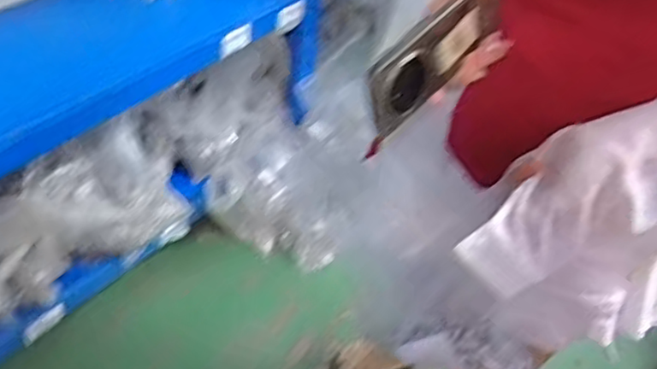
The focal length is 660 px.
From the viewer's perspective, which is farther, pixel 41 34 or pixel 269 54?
pixel 269 54

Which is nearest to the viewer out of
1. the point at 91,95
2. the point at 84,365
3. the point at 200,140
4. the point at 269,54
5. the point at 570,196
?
the point at 570,196

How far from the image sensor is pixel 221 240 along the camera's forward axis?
1781 mm

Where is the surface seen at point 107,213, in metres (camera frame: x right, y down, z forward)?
(-0.520, 0.069, 1.536)

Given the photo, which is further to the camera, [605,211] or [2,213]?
[2,213]

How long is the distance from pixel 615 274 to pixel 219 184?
48.38 inches

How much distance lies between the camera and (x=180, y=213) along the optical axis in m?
1.649

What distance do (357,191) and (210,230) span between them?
1.359 ft

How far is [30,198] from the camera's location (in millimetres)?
1431

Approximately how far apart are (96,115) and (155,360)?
585mm

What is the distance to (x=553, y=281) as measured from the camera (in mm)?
684

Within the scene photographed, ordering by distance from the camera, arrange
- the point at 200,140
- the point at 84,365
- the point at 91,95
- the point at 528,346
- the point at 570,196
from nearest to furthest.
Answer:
the point at 570,196 → the point at 528,346 → the point at 84,365 → the point at 91,95 → the point at 200,140

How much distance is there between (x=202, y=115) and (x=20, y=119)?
1.604 ft

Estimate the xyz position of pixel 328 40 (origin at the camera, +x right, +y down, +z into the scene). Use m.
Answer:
(-0.003, -0.472, 2.174)

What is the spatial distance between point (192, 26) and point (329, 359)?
2.922 ft

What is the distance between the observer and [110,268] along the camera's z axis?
1.550 meters

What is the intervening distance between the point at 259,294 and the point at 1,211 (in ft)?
2.083

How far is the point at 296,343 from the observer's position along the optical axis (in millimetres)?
1529

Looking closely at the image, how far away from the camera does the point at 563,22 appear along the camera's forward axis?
709 millimetres

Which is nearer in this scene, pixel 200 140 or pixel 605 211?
pixel 605 211

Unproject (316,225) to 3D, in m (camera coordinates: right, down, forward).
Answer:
(-0.033, 0.112, 1.814)

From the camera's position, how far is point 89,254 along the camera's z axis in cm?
151.6

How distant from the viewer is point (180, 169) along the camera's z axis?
5.656ft
